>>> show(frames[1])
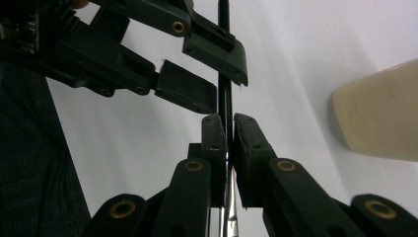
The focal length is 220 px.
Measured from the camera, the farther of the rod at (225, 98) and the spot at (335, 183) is the spot at (335, 183).
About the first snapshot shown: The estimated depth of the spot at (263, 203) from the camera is 7.8cm.
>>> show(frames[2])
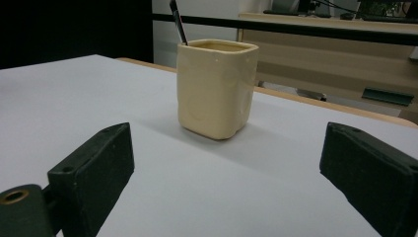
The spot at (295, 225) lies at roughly 16.7cm from the camera.
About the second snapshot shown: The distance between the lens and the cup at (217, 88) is 23.0cm.
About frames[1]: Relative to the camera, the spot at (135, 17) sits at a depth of 9.3cm.
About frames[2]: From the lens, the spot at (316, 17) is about 124.6cm away.
